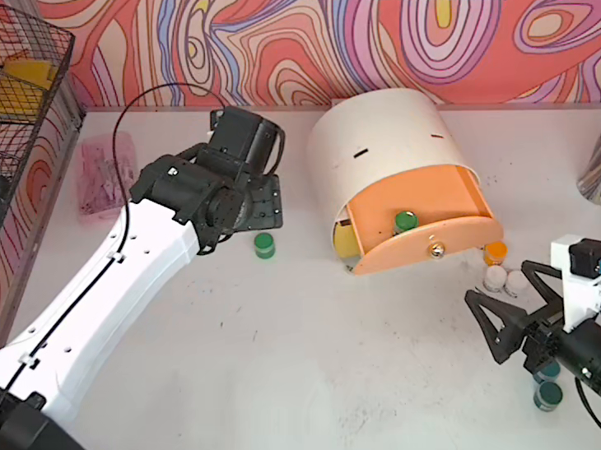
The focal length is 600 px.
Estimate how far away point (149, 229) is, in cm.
50.5
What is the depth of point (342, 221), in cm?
84.3
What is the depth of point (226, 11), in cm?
109.3
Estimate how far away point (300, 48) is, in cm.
115.7
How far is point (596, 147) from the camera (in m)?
1.035
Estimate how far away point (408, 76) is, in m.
1.218
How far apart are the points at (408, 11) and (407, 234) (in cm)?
51.3
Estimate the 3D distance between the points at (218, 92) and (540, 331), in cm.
82.6
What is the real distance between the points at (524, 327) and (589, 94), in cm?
79.8
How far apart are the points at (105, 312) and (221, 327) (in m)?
0.497
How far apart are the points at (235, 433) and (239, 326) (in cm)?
15.5
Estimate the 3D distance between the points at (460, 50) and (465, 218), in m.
0.511
